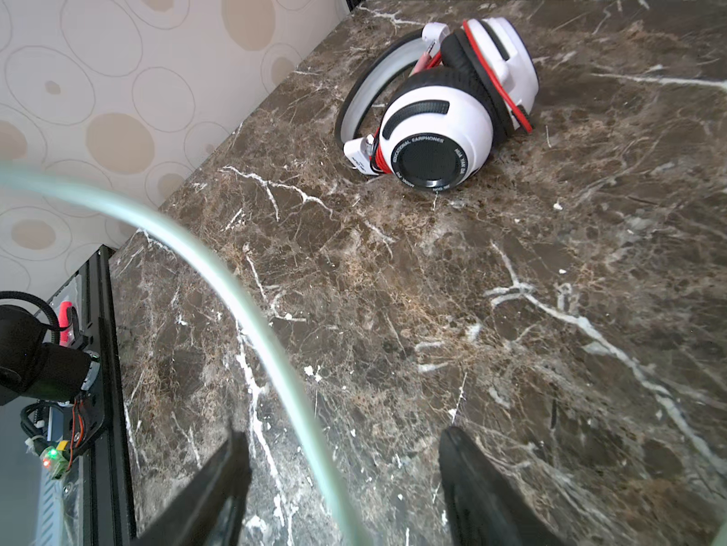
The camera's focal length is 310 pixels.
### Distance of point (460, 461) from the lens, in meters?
0.079 m

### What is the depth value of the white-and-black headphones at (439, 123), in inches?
9.4 in

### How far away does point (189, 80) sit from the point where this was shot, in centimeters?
56.4 cm

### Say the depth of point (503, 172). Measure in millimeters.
297 mm

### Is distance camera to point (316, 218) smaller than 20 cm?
no

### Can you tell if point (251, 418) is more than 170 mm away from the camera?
yes

